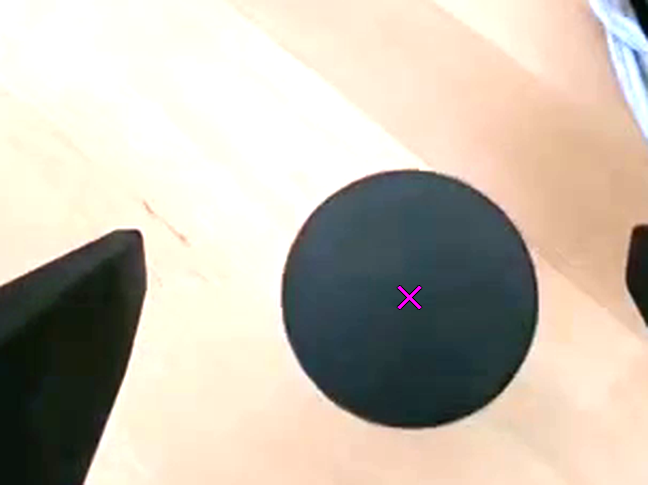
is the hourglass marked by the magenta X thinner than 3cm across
no
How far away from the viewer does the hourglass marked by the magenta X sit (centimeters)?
12.4
